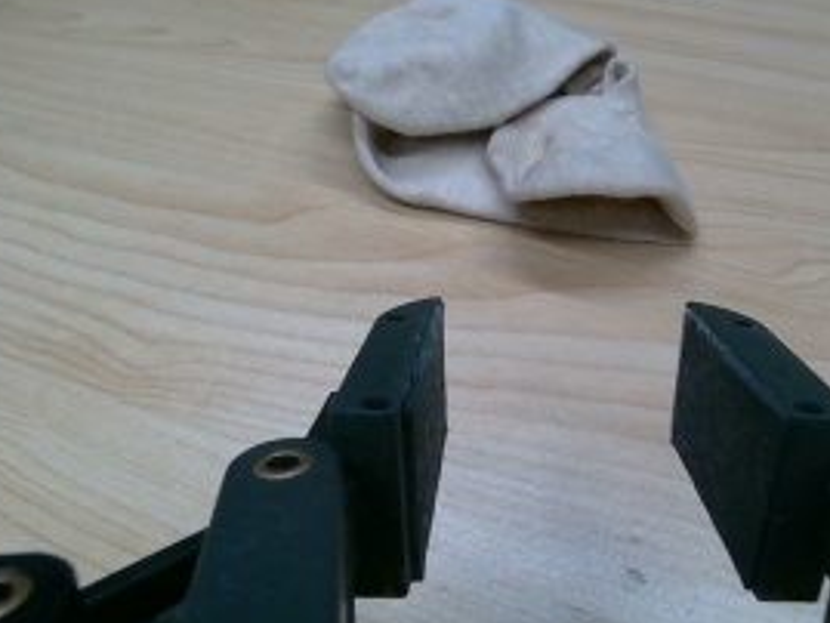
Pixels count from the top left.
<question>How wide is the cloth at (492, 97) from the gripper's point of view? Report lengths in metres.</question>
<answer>approx. 0.104 metres</answer>
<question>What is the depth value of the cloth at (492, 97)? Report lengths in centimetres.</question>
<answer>approx. 21.4 centimetres</answer>
